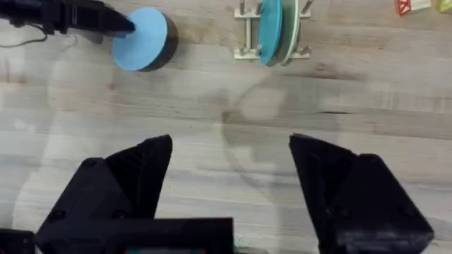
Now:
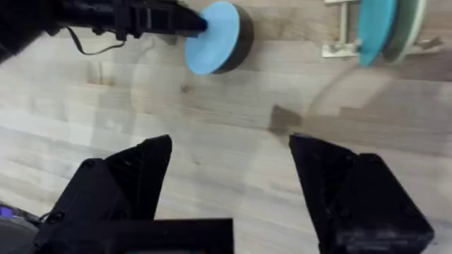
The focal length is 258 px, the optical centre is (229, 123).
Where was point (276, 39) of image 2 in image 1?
[197, 43]
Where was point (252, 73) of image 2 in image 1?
[177, 71]
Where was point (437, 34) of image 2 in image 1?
[306, 44]
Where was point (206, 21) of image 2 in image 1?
[134, 24]
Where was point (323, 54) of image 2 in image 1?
[235, 56]
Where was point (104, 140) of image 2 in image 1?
[11, 143]
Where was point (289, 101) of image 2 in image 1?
[210, 95]
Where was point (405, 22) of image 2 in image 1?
[288, 34]
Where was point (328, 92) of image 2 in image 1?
[239, 86]
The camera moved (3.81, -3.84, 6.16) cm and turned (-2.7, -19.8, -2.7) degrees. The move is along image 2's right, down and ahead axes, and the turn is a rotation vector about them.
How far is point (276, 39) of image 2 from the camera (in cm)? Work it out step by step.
Same point in image 1: (197, 43)
Lens distortion: small
Without the rotation = (197, 43) rotated by (2.7, 19.8, 2.7) degrees = (292, 28)
Shift in x = 292 - 276 = 16 px
Pixels from centre = 292 - 229 = 63 px
Depth = (focal length * move right - pixels from centre * move ahead) / shift = (258 * 3.81 - 63 * 6.16) / 16 = (982.98 - 388.08) / 16 = 594.9 / 16 = 37.2 cm
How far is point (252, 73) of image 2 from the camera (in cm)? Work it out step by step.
Same point in image 1: (177, 71)
Lens distortion: small
Without the rotation = (177, 71) rotated by (2.7, 19.8, 2.7) degrees = (270, 58)
Shift in x = 270 - 252 = 18 px
Pixels from centre = 270 - 229 = 41 px
Depth = (focal length * move right - pixels from centre * move ahead) / shift = (258 * 3.81 - 41 * 6.16) / 18 = (982.98 - 252.56) / 18 = 730.42 / 18 = 40.6 cm
